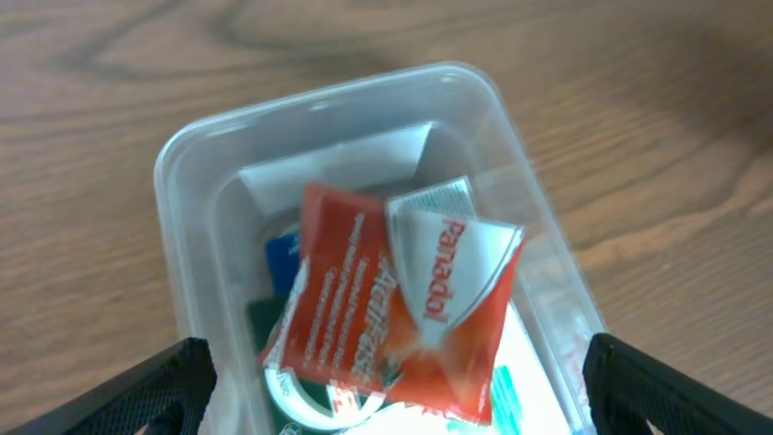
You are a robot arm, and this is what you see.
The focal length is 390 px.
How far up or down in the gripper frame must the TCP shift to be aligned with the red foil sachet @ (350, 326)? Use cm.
down: 2.9 centimeters
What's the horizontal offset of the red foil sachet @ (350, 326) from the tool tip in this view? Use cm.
left: 1.4 centimeters
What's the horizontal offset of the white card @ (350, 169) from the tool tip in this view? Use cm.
left: 2.0 centimeters
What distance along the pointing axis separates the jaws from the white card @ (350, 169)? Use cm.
12.7 centimeters
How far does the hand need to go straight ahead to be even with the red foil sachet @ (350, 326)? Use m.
0.043 meters
